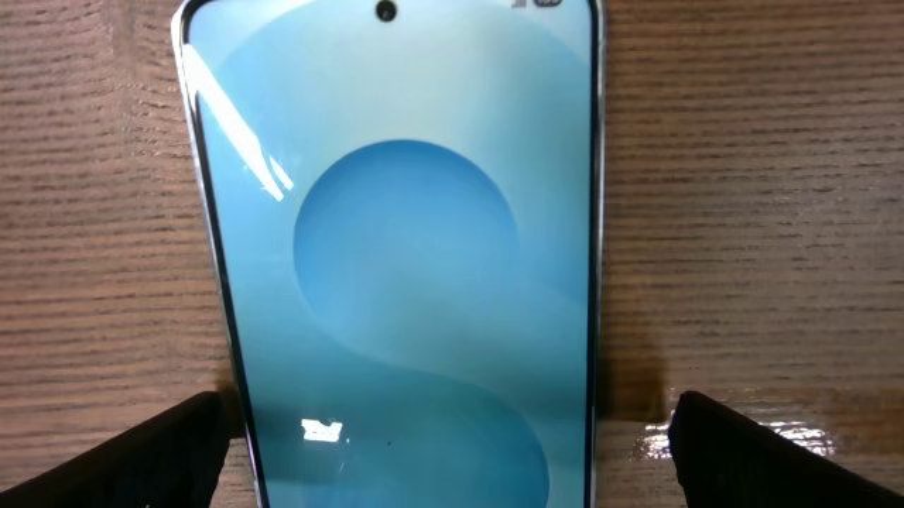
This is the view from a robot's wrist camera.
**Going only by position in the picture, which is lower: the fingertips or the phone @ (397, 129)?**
The fingertips

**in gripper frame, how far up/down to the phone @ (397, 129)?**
Up by 5.6 cm

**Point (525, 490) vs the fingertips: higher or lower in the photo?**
Lower

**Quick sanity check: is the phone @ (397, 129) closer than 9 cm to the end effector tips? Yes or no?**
Yes

